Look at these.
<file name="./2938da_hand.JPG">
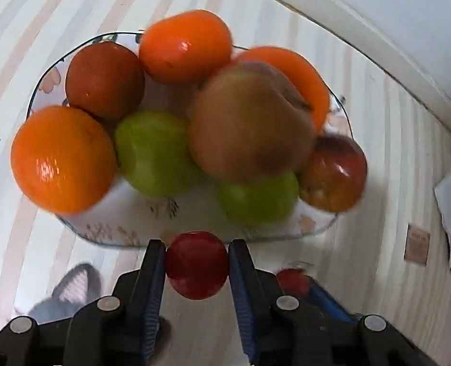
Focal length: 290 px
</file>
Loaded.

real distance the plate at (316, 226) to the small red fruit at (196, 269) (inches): 5.9
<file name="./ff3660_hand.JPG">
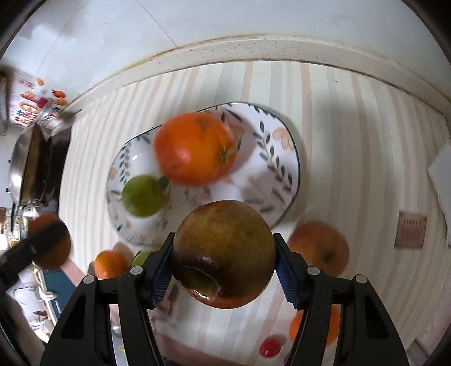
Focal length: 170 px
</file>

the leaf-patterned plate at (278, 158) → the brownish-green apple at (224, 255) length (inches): 5.3
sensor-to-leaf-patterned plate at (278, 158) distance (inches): 7.0
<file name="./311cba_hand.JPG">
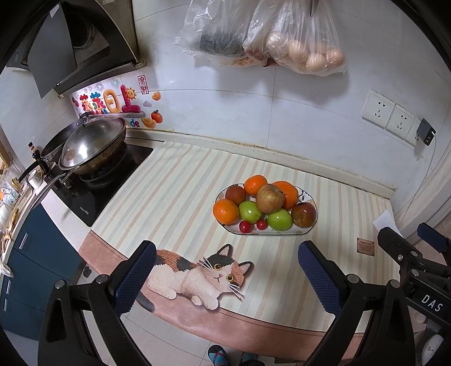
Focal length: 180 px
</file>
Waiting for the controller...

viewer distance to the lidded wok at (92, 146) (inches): 17.4
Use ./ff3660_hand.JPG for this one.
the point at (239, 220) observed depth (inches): 3.3
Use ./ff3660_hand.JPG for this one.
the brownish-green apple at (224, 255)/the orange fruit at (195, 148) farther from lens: orange fruit
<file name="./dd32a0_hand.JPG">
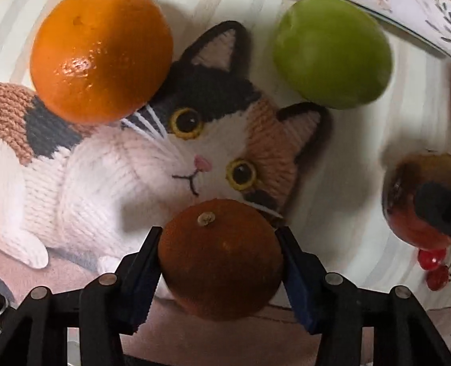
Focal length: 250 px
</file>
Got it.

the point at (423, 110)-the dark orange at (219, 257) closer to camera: dark orange at (219, 257)
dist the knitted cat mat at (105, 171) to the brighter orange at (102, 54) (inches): 2.6
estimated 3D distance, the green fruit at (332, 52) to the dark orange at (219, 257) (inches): 3.5
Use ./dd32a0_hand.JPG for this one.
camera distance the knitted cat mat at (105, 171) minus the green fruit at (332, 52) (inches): 1.6
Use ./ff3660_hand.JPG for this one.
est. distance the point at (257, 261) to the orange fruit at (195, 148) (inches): 4.0
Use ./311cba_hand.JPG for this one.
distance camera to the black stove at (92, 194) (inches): 20.5
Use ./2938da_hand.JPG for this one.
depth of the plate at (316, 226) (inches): 9.4
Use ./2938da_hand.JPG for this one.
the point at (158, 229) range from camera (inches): 7.7
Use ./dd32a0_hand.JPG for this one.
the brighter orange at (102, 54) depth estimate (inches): 2.6
